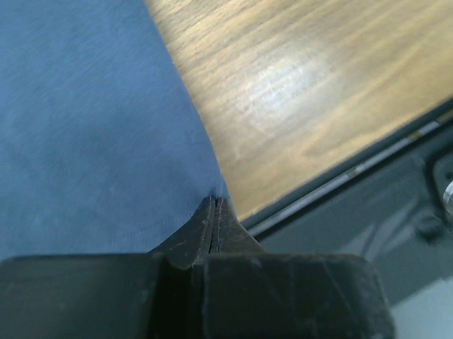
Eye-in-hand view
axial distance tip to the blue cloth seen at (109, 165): 1.6 cm
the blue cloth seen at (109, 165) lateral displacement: left by 5.9 cm
